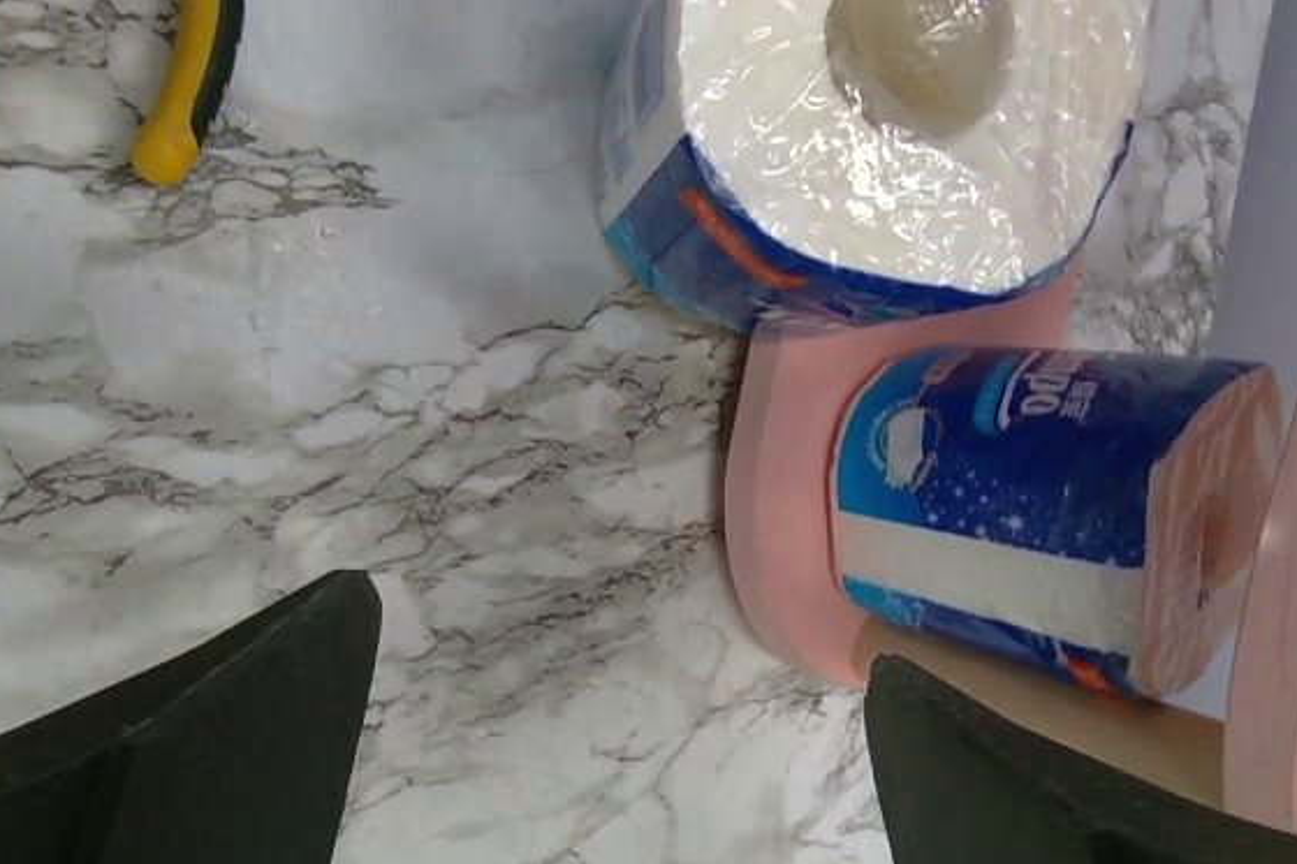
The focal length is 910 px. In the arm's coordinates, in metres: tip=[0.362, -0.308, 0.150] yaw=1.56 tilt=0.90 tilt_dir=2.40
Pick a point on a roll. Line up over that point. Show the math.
Roll: at (1050, 510)
Where the gripper would land: (316, 541)
Gap right in the picture ≈ 0.164 m
Gap up in the picture ≈ 0.006 m
Picture right, in the arm's axes = (cos(yaw), sin(yaw)) = (cos(1.56), sin(1.56)) = (0.011, 1.000)
Picture up, in the arm's axes = (-sin(yaw), cos(yaw)) = (-1.000, 0.011)
Move = gap right × picture right + gap up × picture up = 0.164 × (0.011, 1.000) + 0.006 × (-1.000, 0.011) = (-0.004, 0.164) m
New position = tip + move = (0.362, -0.308) + (-0.004, 0.164) = (0.358, -0.144) m
Length of the move = √((-0.004)² + 0.164²) = 0.164 m
Lined up before moving (within 0.02 m)? 0.164 ≥ 0.02, so no
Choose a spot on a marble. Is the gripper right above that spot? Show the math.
Marble: at (367, 348)
Where the gripper would land: (316, 541)
Gap right in the picture ≈ 0.017 m
Gap up in the picture ≈ 0.051 m
Picture right, in the arm's axes = (cos(yaw), sin(yaw)) = (cos(1.56), sin(1.56)) = (0.011, 1.000)
Picture up, in the arm's axes = (-sin(yaw), cos(yaw)) = (-1.000, 0.011)
Move = gap right × picture right + gap up × picture up = 0.017 × (0.011, 1.000) + 0.051 × (-1.000, 0.011) = (-0.051, 0.018) m
New position = tip + move = (0.362, -0.308) + (-0.051, 0.018) = (0.311, -0.290) m
Length of the move = √((-0.051)² + 0.018²) = 0.054 m
Lined up (within 0.02 m)? 0.054 ≥ 0.02, so no
